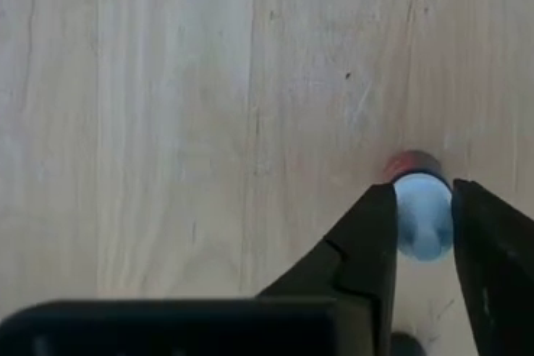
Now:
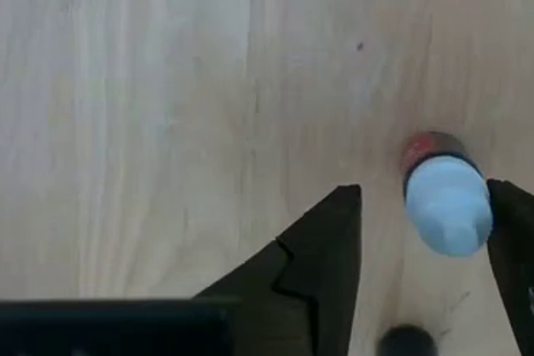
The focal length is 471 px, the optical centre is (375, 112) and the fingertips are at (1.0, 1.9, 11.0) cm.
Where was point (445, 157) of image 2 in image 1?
[419, 174]
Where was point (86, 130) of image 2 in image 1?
[106, 154]
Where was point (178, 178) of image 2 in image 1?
[187, 196]
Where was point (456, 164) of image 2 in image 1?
[427, 180]
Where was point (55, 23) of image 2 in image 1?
[82, 60]
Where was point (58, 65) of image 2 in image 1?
[84, 97]
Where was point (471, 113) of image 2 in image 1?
[448, 133]
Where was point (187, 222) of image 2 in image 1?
[195, 235]
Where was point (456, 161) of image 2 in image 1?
[428, 177]
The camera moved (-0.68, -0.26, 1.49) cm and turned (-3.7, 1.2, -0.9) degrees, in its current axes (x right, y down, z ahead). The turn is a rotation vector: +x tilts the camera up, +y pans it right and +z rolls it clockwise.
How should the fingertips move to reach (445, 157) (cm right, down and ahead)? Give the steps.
Same point in image 1: (419, 174)
Lens distortion: small
Corrected for the turn = (419, 174) rotated by (3.7, -1.2, 0.9) degrees = (408, 144)
Parallax in x = 408 - 445 = -37 px
Pixels from centre = 408 - 375 = 33 px
Depth = (focal length · move right - pixels from centre · move ahead) / parallax = (471 · (-0.68) - 33 · 1.49) / (-37) = (-320.28 - 49.17) / (-37) = -369.45 / (-37) = 10.0 cm
Right of the camera = (x - centre x) · depth / focal length = (445 - 375) · 10.0 / 471 = 1.5 cm
Down from the camera = (y - centre y) · depth / focal length = (157 - 112) · 10.0 / 471 = 1.0 cm
From the fingertips = (right, down, depth) - fingertips = (1.5, 1.0, 10.0) - (1.0, 1.9, 11.0) = (0.5, -0.9, -1.0) cm
Between the fingers? maybe
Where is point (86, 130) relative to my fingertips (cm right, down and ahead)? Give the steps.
Same point in image 1: (106, 154)
Lens distortion: small
Corrected for the turn = (106, 154) rotated by (3.7, -1.2, 0.9) degrees = (93, 119)
Parallax in y = 119 - 130 = -11 px
Pixels from centre = 119 - 112 = 7 px
Depth = (focal length · move down - pixels from centre · move ahead) / parallax = (471 · (-0.26) - 7 · 1.49) / (-11) = (-122.46 - 10.43) / (-11) = -132.89 / (-11) = 12.1 cm
Right of the camera = (x - centre x) · depth / focal length = (86 - 375) · 12.1 / 471 = -7.4 cm
Down from the camera = (y - centre y) · depth / focal length = (130 - 112) · 12.1 / 471 = 0.5 cm
From the fingertips = (right, down, depth) - fingertips = (-7.4, 0.5, 12.1) - (1.0, 1.9, 11.0) = (-8.4, -1.4, 1.1) cm
Between the fingers? no
